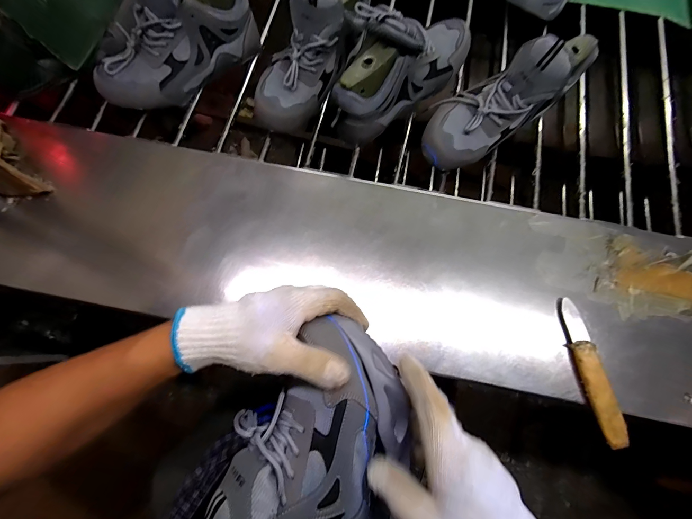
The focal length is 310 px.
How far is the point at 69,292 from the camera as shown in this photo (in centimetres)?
40.4

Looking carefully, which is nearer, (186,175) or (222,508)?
(222,508)

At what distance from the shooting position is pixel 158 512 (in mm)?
425

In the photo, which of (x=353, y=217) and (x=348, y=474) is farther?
(x=353, y=217)

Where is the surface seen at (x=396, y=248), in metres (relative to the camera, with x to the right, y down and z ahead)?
(0.067, -0.014, 0.417)

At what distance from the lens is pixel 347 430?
26.9 centimetres

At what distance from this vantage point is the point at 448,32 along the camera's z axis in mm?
477

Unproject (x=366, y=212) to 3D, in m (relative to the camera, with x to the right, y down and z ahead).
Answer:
(0.028, -0.063, 0.426)

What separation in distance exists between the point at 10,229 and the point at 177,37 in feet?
1.134

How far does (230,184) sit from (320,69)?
0.214 metres

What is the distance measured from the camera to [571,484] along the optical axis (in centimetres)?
94.4

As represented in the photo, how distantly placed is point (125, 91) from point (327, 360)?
0.507 m

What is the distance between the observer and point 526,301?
1.324ft

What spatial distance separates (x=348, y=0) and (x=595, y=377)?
0.574m

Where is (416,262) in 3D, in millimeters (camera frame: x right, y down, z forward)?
(93, 4, 412)

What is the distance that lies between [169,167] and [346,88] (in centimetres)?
27.4

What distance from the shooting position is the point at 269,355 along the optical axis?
10.44 inches

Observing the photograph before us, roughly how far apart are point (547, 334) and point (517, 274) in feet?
0.268

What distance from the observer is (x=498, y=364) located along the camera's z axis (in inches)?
14.78

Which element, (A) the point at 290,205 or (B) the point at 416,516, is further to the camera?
(A) the point at 290,205

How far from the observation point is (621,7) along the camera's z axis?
0.580 metres

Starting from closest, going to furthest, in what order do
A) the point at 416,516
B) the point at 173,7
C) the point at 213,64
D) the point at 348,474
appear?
the point at 416,516 → the point at 348,474 → the point at 173,7 → the point at 213,64

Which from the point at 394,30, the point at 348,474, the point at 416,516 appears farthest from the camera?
the point at 394,30
